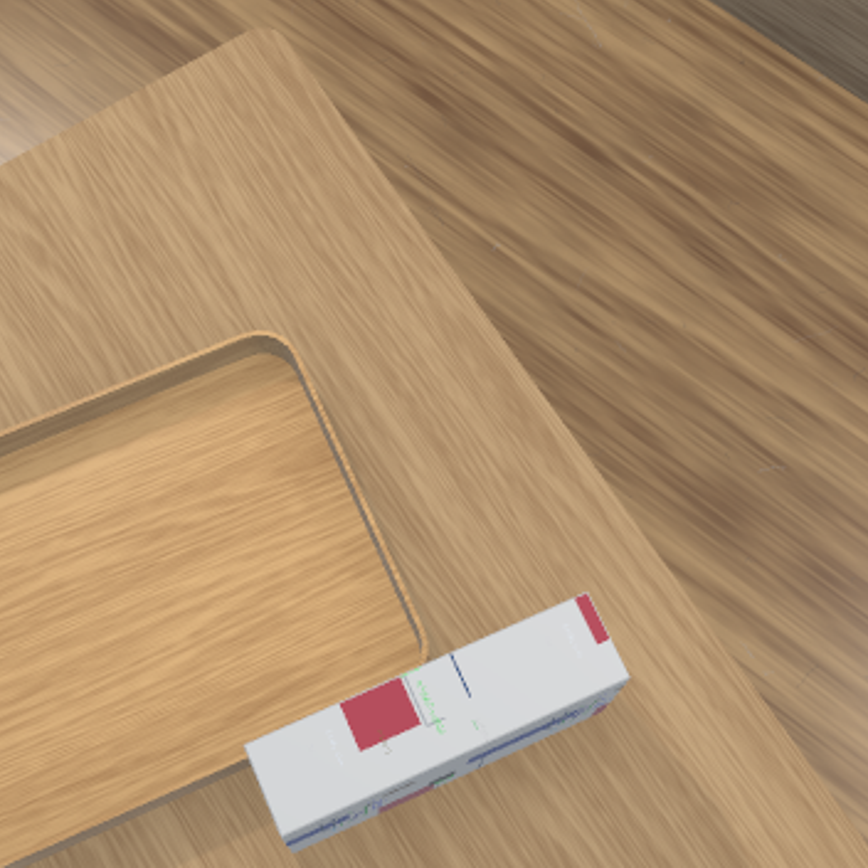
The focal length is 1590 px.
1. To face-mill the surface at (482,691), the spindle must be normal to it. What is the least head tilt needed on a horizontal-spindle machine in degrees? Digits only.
90
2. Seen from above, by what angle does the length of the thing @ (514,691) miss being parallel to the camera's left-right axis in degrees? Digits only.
25
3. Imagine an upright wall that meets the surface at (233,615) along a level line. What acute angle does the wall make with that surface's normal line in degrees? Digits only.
0
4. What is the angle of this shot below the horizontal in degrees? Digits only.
71
